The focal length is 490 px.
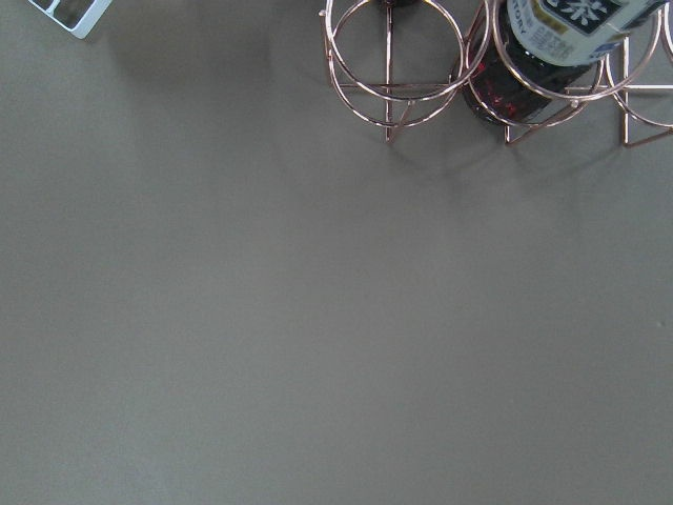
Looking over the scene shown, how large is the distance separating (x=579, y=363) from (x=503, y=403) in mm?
65

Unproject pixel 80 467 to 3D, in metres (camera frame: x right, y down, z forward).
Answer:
(-0.199, 0.165, 0.378)

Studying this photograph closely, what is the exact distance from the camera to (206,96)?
0.373 m

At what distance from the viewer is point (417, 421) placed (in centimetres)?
37.1

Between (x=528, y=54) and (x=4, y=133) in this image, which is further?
(x=4, y=133)

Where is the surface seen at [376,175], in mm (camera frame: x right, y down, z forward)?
(30, -61, 371)

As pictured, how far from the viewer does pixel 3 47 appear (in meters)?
0.377

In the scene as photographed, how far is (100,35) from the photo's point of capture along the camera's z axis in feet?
1.230

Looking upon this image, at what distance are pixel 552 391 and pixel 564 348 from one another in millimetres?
34

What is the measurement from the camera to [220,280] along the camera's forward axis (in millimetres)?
374

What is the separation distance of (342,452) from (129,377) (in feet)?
0.568

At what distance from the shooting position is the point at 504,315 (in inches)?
14.52

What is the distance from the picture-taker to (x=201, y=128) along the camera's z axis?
1.225 feet

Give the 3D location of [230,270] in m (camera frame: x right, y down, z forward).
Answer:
(-0.081, 0.012, 0.374)

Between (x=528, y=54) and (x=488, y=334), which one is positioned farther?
(x=488, y=334)

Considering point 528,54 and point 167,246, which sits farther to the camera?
point 167,246

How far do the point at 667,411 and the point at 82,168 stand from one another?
48.1cm

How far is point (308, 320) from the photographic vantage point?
1.223 ft

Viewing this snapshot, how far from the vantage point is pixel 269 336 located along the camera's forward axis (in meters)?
0.374

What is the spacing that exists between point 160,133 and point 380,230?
0.184m

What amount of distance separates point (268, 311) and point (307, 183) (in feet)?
0.335
